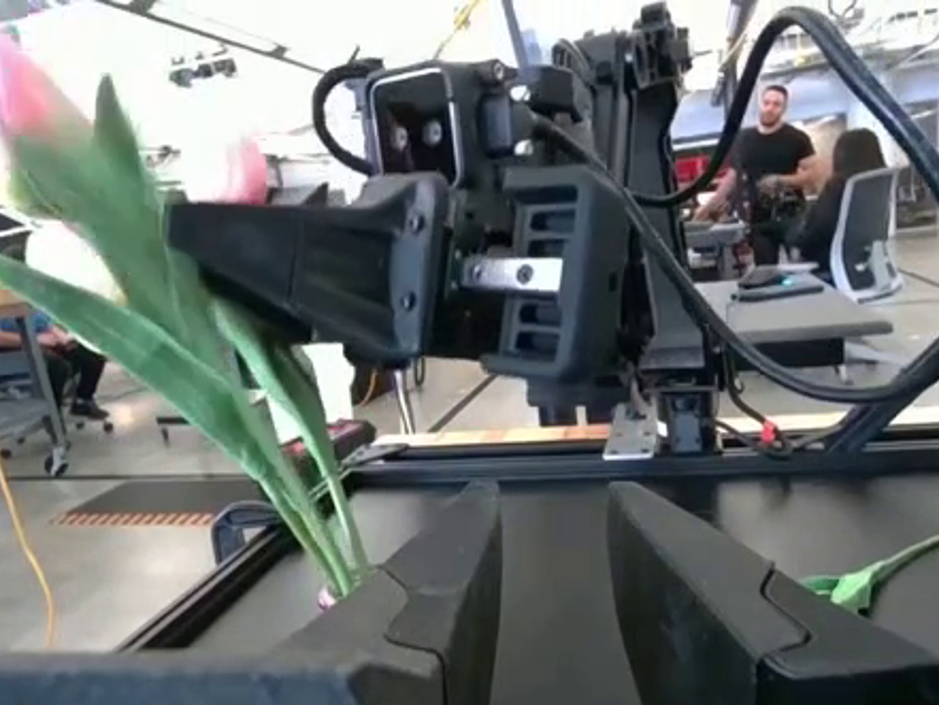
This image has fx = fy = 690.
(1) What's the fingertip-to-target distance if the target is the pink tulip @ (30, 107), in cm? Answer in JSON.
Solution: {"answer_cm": 15.2}
